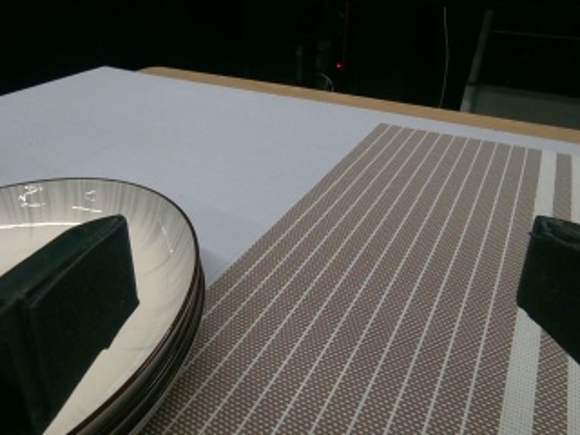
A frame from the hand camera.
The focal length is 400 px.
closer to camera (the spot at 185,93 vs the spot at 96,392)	the spot at 96,392
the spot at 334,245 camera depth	24.8 centimeters
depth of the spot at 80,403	16.3 centimeters
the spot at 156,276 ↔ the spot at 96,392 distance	5.6 centimeters
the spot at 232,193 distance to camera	30.6 centimeters
